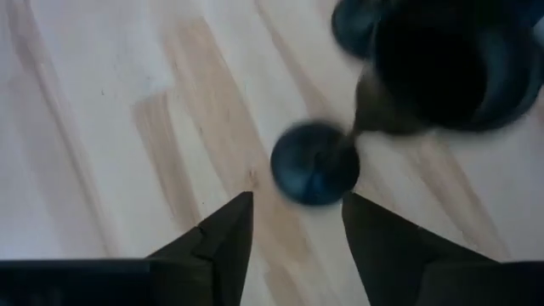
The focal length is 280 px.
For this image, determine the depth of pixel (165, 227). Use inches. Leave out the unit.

8.3

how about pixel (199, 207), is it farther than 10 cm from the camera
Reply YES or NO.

YES.

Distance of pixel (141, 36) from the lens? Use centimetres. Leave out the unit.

23.0

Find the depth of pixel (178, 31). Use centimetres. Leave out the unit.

23.1

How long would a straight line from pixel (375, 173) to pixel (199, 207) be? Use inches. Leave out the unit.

5.5

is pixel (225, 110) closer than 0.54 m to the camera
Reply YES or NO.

YES.

